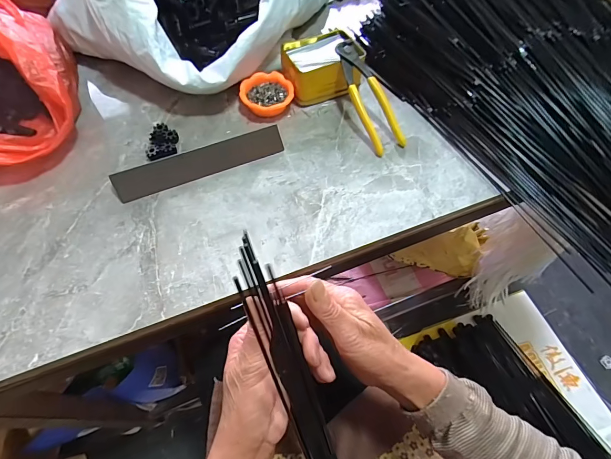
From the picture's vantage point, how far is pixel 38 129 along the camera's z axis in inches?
18.86

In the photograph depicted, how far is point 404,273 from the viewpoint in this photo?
4.116 ft

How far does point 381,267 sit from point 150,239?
998 mm

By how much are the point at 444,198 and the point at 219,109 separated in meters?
0.35

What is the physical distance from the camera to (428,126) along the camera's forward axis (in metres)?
0.52

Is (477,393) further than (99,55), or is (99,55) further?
(99,55)

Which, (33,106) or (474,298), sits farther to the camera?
(474,298)

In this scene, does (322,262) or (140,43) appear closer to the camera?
(322,262)

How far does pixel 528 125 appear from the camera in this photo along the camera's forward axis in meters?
0.49

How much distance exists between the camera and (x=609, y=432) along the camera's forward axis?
3.339 feet

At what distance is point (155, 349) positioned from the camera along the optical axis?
776 millimetres

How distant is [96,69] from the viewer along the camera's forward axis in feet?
1.80

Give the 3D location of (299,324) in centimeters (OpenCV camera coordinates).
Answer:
(-0.6, 8.7, 31.6)

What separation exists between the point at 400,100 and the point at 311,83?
0.483 feet

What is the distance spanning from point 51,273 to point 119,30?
0.32 meters

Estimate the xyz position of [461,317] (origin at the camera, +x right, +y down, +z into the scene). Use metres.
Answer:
(0.533, 0.298, 1.174)

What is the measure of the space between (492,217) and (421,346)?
453 mm

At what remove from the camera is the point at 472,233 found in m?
1.00

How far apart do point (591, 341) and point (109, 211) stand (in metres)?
1.47

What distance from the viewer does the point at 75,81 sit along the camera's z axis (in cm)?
52.2

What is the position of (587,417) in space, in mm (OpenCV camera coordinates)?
(847, 565, 1036)

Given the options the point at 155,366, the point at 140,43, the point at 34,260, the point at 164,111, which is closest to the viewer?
the point at 34,260

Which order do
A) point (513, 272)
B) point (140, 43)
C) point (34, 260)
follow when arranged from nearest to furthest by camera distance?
point (34, 260)
point (140, 43)
point (513, 272)
